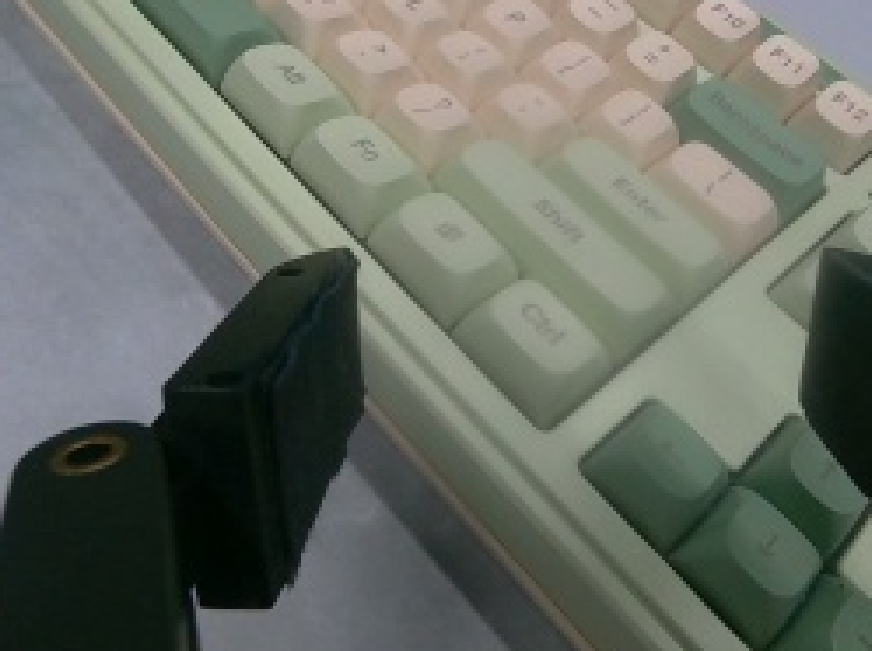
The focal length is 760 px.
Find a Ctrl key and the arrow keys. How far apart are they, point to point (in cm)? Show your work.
Ctrl key: pixel (544, 341), depth ≈ 12.5 cm
Arrow keys: pixel (737, 498), depth ≈ 11.7 cm
Gap in the image plane ≈ 3.8 cm
Depth gap = 12.5 − 11.7 = 0.8 cm
Distance = √(gap in the image plane² + depth gap²) = √(3.8² + 0.8²) = 3.9 cm
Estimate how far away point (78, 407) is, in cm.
12.6
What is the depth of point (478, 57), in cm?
16.3
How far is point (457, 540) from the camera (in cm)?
13.0
